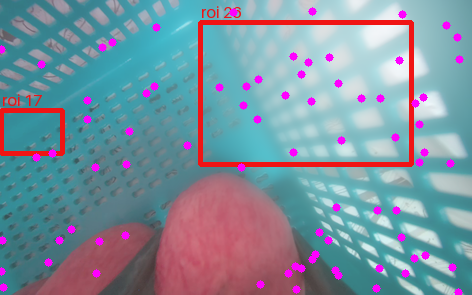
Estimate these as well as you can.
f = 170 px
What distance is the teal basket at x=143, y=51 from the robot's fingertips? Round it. 5 inches
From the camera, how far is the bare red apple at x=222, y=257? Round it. 2 inches
